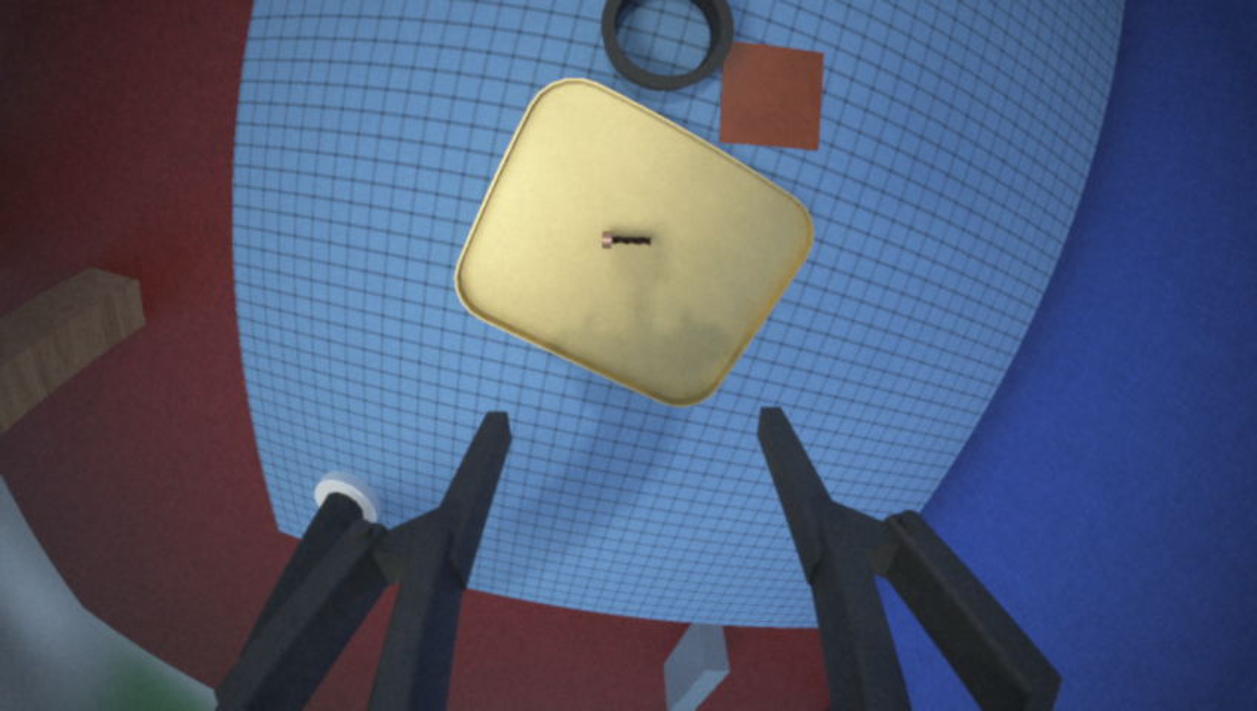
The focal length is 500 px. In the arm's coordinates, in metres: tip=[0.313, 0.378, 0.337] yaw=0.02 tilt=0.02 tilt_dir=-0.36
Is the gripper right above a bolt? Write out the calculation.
Bolt: pixel (623, 240)
Going straight down, the gripper lands at: (624, 205)
Error right in the picture ≈ -0.002 m
Error up in the picture ≈ -0.028 m
Picture right, in the arm's axes = (cos(yaw), sin(yaw)) = (cos(0.02), sin(0.02)) = (1.000, 0.020)
Picture up, in the arm's axes = (-sin(yaw), cos(yaw)) = (-0.020, 1.000)
Move = error right × picture right + error up × picture up = -0.002 × (1.000, 0.020) + (-0.028) × (-0.020, 1.000) = (-0.001, -0.028) m
New position = tip + move = (0.313, 0.378) + (-0.001, -0.028) = (0.312, 0.350) m
Length of the move = √((-0.001)² + (-0.028)²) = 0.028 m
Lined up (within 0.02 m)? 0.028 ≥ 0.02, so no
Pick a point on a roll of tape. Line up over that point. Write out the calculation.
Roll of tape: pixel (718, 33)
Going straight down, the gripper lands at: (624, 205)
Error right in the picture ≈ 0.072 m
Error up in the picture ≈ 0.140 m
Picture right, in the arm's axes = (cos(yaw), sin(yaw)) = (cos(0.02), sin(0.02)) = (1.000, 0.020)
Picture up, in the arm's axes = (-sin(yaw), cos(yaw)) = (-0.020, 1.000)
Move = error right × picture right + error up × picture up = 0.072 × (1.000, 0.020) + 0.140 × (-0.020, 1.000) = (0.069, 0.141) m
New position = tip + move = (0.313, 0.378) + (0.069, 0.141) = (0.382, 0.519) m
Length of the move = √(0.069² + 0.141²) = 0.157 m
Lined up to begin with (within 0.02 m)? 0.157 ≥ 0.02, so no
